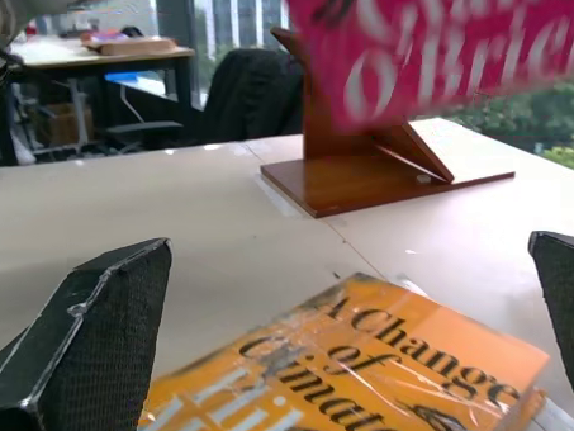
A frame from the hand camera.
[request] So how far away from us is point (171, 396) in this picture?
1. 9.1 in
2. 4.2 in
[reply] 1. 9.1 in
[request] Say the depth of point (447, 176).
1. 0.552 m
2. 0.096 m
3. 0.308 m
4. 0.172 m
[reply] 1. 0.552 m
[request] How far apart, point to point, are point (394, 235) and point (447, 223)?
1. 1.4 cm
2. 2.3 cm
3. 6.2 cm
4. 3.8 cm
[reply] 3. 6.2 cm
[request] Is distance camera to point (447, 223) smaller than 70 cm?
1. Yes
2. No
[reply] 1. Yes
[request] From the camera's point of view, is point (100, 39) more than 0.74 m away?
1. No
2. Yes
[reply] 2. Yes
